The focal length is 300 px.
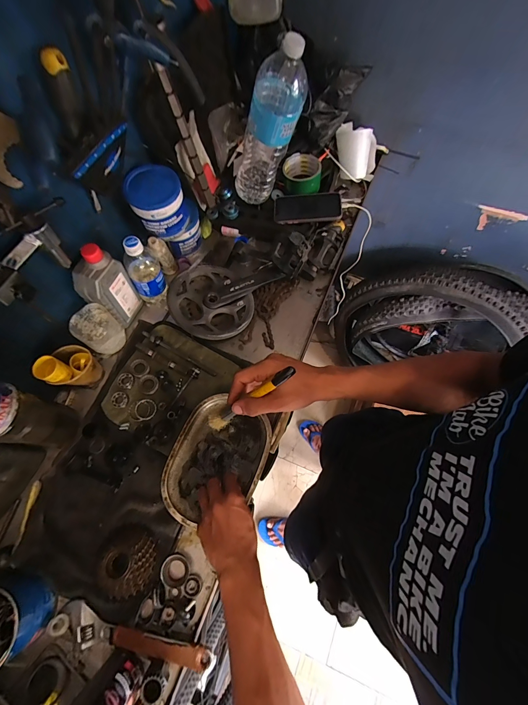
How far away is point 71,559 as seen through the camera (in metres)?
0.49

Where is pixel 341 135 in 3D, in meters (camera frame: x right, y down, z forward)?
(0.192, -0.538, 0.753)

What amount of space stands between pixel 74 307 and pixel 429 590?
62.6 cm

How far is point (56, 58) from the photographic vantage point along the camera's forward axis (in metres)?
0.37

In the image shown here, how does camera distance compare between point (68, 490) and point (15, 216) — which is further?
point (68, 490)

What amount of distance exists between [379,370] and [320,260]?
34.8 centimetres

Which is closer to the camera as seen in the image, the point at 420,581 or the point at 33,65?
the point at 420,581

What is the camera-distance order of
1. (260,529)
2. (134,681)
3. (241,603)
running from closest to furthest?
(241,603) < (134,681) < (260,529)

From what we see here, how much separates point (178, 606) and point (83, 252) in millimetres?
581

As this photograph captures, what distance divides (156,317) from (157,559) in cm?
46.1

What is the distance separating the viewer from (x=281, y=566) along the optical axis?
4.032 feet

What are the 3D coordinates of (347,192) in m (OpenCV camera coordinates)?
(0.222, -0.423, 0.803)

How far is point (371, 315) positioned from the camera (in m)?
1.18

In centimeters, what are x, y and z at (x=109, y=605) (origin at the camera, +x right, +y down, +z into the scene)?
(-23.5, 38.6, 46.2)

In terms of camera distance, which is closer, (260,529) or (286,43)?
(286,43)

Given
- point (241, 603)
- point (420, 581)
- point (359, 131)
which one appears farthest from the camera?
point (359, 131)

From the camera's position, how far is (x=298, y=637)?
1.11 meters

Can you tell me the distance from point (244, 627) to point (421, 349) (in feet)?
4.41

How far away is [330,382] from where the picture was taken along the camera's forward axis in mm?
413

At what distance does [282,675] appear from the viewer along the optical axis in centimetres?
32.4

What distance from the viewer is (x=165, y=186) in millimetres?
562

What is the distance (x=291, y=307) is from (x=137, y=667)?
0.64m

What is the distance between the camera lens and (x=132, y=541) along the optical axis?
502 millimetres
